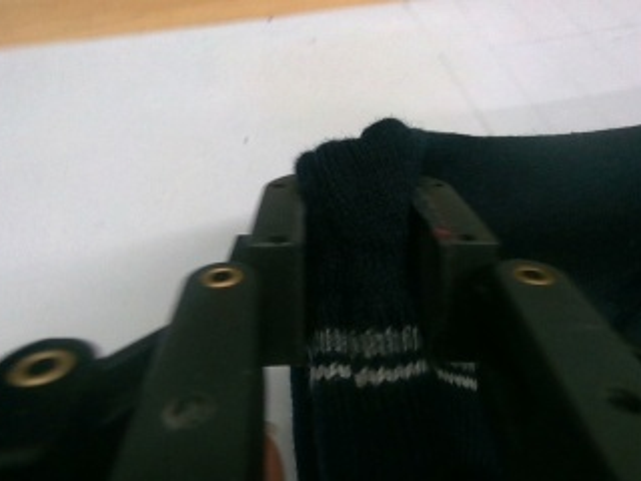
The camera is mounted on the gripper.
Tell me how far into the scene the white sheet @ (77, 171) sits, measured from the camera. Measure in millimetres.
179 mm
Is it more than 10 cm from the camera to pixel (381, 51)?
Yes
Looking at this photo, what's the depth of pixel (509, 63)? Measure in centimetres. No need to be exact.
23 cm
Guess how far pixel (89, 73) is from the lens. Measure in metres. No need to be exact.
0.21 m
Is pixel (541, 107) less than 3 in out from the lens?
No
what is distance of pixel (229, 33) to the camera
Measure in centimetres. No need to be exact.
23 cm
